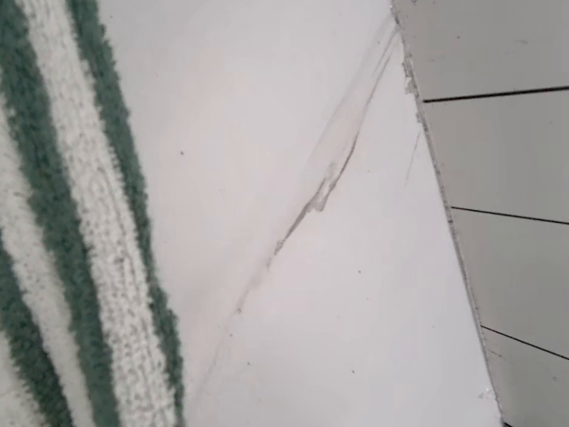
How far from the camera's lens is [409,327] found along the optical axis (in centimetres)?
24.3

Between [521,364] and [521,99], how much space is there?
0.513 feet

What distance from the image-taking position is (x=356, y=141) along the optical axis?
0.707 feet

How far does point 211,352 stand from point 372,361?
0.082 m

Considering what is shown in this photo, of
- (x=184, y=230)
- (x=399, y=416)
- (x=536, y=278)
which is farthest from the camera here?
(x=536, y=278)

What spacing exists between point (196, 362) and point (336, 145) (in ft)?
0.310

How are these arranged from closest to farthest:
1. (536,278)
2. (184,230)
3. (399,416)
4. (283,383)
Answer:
1. (184,230)
2. (283,383)
3. (399,416)
4. (536,278)

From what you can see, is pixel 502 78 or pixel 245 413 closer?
pixel 245 413

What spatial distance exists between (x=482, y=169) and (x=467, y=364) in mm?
89

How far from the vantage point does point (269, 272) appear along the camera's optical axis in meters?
0.195

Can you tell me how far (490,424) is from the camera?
286mm

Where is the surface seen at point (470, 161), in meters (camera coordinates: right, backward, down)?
(0.086, -0.284, -0.021)

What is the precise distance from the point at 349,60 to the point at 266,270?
3.15 inches

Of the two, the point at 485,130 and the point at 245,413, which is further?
the point at 485,130

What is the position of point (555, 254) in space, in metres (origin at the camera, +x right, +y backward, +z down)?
(0.123, -0.278, 0.021)

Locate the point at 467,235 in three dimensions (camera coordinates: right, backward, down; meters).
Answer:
(0.095, -0.310, 0.014)

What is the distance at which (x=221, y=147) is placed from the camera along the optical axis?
0.588 feet

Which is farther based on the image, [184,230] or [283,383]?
[283,383]

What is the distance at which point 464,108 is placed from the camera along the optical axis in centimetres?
27.3

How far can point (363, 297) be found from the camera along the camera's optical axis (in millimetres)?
225

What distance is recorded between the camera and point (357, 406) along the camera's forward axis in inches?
9.03

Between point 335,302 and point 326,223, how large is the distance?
1.23 inches

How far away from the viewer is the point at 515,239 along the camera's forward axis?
0.290m
